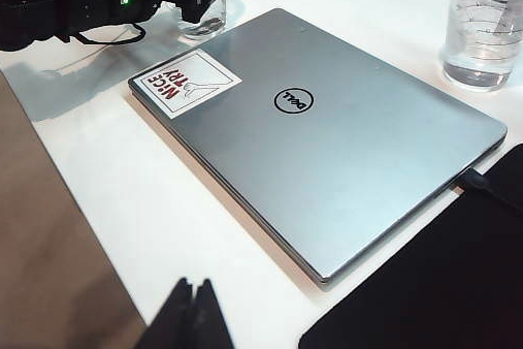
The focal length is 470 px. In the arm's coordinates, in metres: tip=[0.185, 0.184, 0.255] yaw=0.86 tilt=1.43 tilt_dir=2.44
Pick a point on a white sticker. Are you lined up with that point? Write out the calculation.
White sticker: at (186, 82)
Where the gripper would land, going straight down: below the image
Gap right in the image ~ -0.077 m
Gap up in the image ~ 0.380 m
Image right, in the arm's axes = (cos(yaw), sin(yaw)) = (cos(0.86), sin(0.86)) = (0.652, 0.758)
Image up, in the arm's axes = (-sin(yaw), cos(yaw)) = (-0.758, 0.652)
Move = gap right * image right + gap up * image up = -0.077 * (0.652, 0.758) + 0.380 * (-0.758, 0.652) = (-0.338, 0.189) m
Target = tip + move = (0.185, 0.184) + (-0.338, 0.189) = (-0.153, 0.373) m
Length of the move = sqrt((-0.338)**2 + 0.189**2) = 0.387 m
Lined up (within 0.02 m)? 0.387 >= 0.02, so no
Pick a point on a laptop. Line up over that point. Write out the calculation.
Laptop: at (338, 150)
Where the gripper would land, going straight down: below the image
Gap right in the image ~ 0.078 m
Gap up in the image ~ 0.261 m
Image right, in the arm's axes = (cos(yaw), sin(yaw)) = (cos(0.86), sin(0.86)) = (0.652, 0.758)
Image up, in the arm's axes = (-sin(yaw), cos(yaw)) = (-0.758, 0.652)
Move = gap right * image right + gap up * image up = 0.078 * (0.652, 0.758) + 0.261 * (-0.758, 0.652) = (-0.147, 0.229) m
Target = tip + move = (0.185, 0.184) + (-0.147, 0.229) = (0.038, 0.413) m
Length of the move = sqrt((-0.147)**2 + 0.229**2) = 0.272 m
Lined up to begin with (within 0.02 m)? 0.272 >= 0.02, so no
